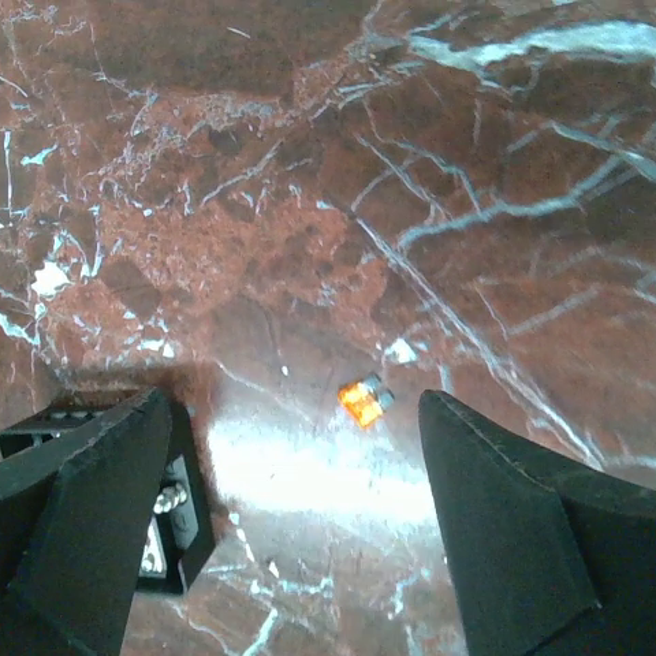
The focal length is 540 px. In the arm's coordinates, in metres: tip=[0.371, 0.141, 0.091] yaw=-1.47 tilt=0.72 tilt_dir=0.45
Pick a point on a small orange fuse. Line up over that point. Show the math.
Small orange fuse: at (365, 397)
Going straight down, the gripper lands at: (339, 336)
Offset right in the image: about 0.011 m
Offset up in the image: about -0.026 m
Image right, in the arm's axes = (cos(yaw), sin(yaw)) = (cos(-1.47), sin(-1.47)) = (0.101, -0.995)
Image up, in the arm's axes = (-sin(yaw), cos(yaw)) = (0.995, 0.101)
Move = offset right * image right + offset up * image up = 0.011 * (0.101, -0.995) + (-0.026) * (0.995, 0.101) = (-0.025, -0.014) m
Target = tip + move = (0.371, 0.141) + (-0.025, -0.014) = (0.346, 0.127) m
Length of the move = sqrt((-0.025)^2 + (-0.014)^2) = 0.029 m
Lined up to begin with (within 0.02 m)? 0.029 >= 0.02, so no
